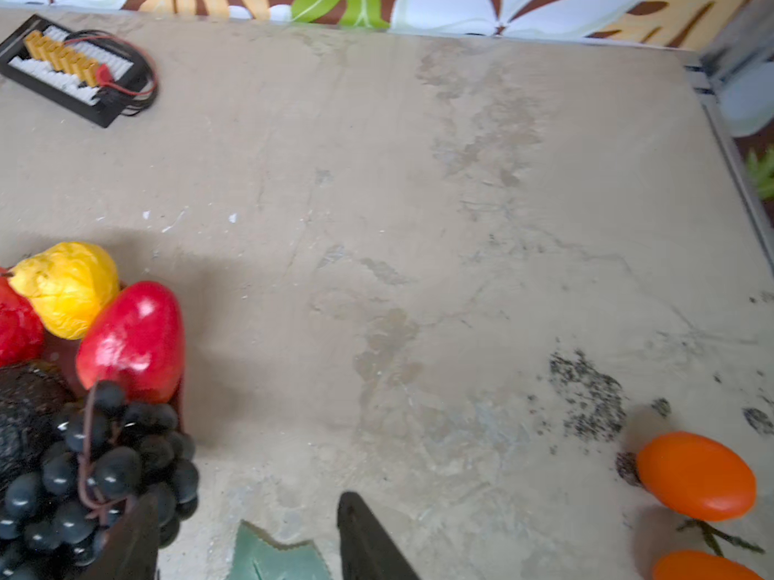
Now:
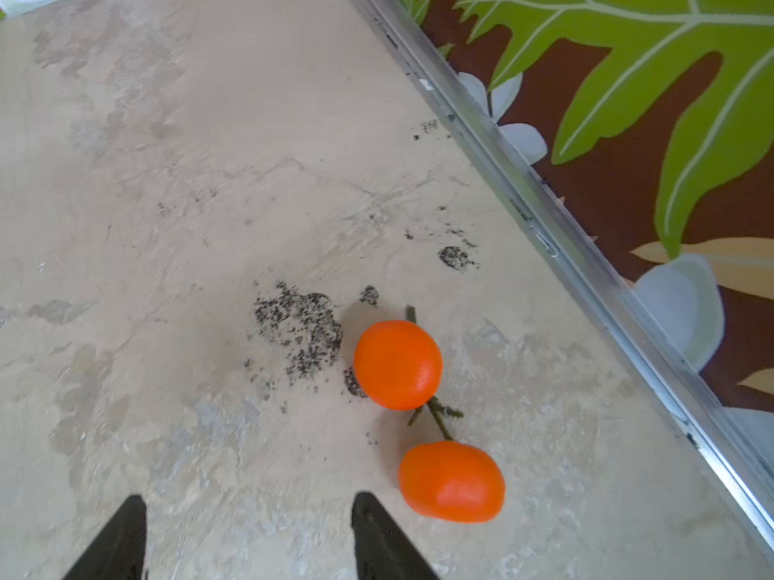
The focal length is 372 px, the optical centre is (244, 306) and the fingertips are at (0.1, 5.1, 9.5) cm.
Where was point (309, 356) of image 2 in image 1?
[588, 423]
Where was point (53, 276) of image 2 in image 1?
[388, 244]
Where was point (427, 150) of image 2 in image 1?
[760, 316]
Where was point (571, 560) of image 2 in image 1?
out of view
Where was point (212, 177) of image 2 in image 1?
[543, 237]
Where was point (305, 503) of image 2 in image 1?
[549, 533]
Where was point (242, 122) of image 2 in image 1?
[583, 206]
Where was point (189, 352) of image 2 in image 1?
[483, 361]
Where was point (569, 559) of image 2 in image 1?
out of view
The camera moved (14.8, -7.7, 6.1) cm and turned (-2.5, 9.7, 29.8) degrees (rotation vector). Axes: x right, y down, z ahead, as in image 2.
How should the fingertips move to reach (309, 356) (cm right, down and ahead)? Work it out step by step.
Match in image 1: (588, 423)
Lens distortion: small
Corrected for the turn = (588, 423) rotated by (2.5, -9.7, -29.8) degrees = (494, 246)
Parallax in x = 494 - 309 = 185 px
Pixels from centre = 494 - 244 = 250 px
Depth = (focal length · move right - pixels from centre · move ahead) / parallax = (372 · 14.8 - 250 · 6.1) / 185 = (5505.6 - 1525) / 185 = 3980.6 / 185 = 21.5 cm
Right of the camera ≈ 3.8 cm
Down from the camera ≈ 2.7 cm
From the fingertips = (right, down, depth) - fingertips = (3.8, 2.7, 21.5) - (0.1, 5.1, 9.5) = (3.7, -2.4, 12.0) cm
Between the fingers? no
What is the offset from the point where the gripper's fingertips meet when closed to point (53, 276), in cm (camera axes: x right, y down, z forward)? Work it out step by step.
Match in image 1: (388, 244)
Lens distortion: small
Corrected for the turn = (388, 244) rotated by (2.5, -9.7, -29.8) degrees = (272, 185)
Parallax in x = 272 - 53 = 219 px
Pixels from centre = 272 - 244 = 28 px
Depth = (focal length · move right - pixels from centre · move ahead) / parallax = (372 · 14.8 - 28 · 6.1) / 219 = (5505.6 - 170.8) / 219 = 5334.8 / 219 = 24.4 cm
Right of the camera ≈ -12.5 cm
Down from the camera ≈ -1.8 cm
From the fingertips = (right, down, depth) - fingertips = (-12.5, -1.8, 24.4) - (0.1, 5.1, 9.5) = (-12.6, -6.9, 14.9) cm
Between the fingers? no
